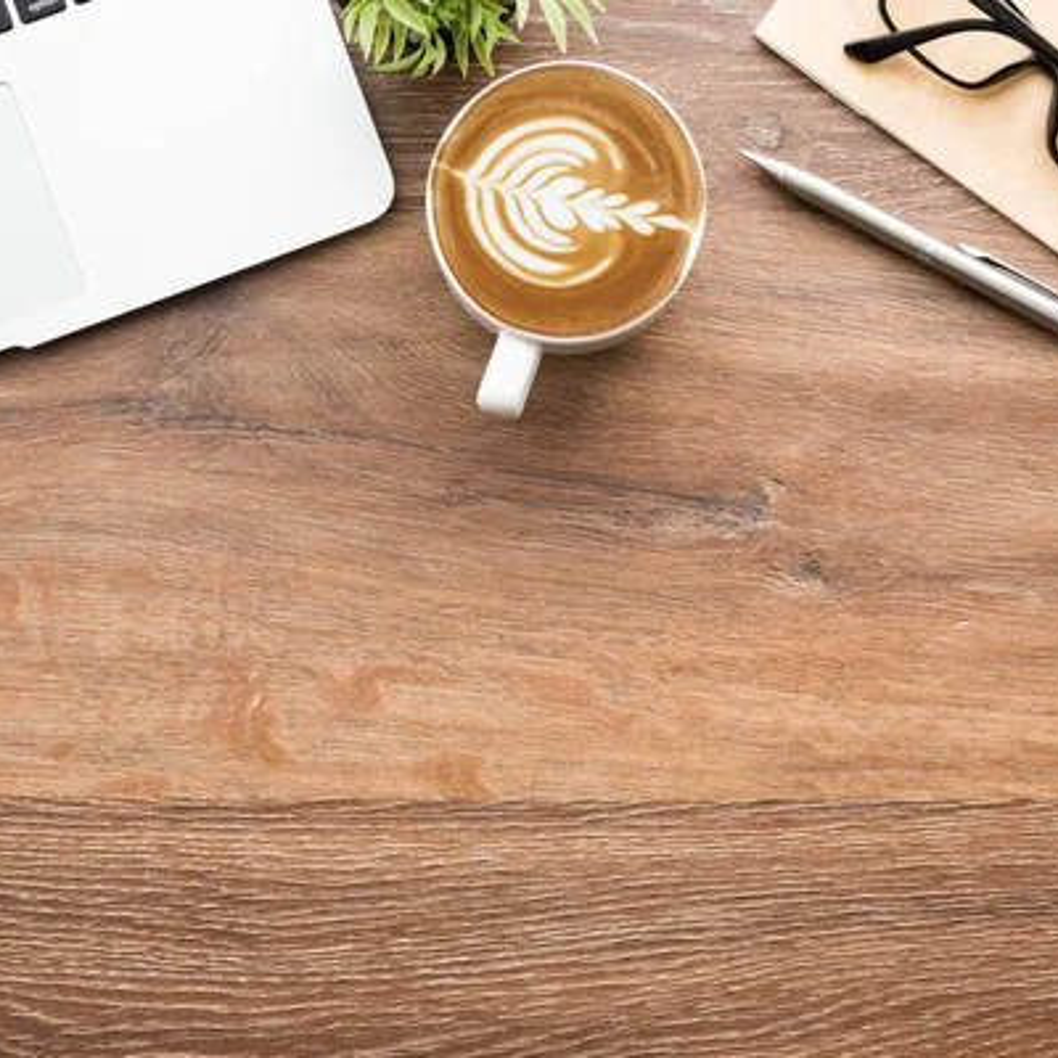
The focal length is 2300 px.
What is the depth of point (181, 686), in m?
0.792
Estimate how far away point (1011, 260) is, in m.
0.788
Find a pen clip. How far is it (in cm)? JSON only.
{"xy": [1019, 276], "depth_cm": 78.0}
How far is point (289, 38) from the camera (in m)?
0.765
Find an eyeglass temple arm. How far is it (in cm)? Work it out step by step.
Pixel: (913, 38)
Opposite edges: (845, 54), (990, 22)
Apparent size = √((990 - 845)² + (54 - 22)²) = 148 px
Real size ≈ 5.1 cm
Depth = focal length · real size / apparent size = 2300 · 5.1 / 148 = 79.3 cm
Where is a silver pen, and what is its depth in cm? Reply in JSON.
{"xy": [942, 255], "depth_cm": 77.5}
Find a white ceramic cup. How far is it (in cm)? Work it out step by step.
Pixel: (527, 342)
Opposite edges: (509, 419), (601, 64)
Apparent size = √((601 - 509)² + (419 - 64)²) = 367 px
Real size ≈ 11.8 cm
Depth = focal length · real size / apparent size = 2300 · 11.8 / 367 = 74.0 cm
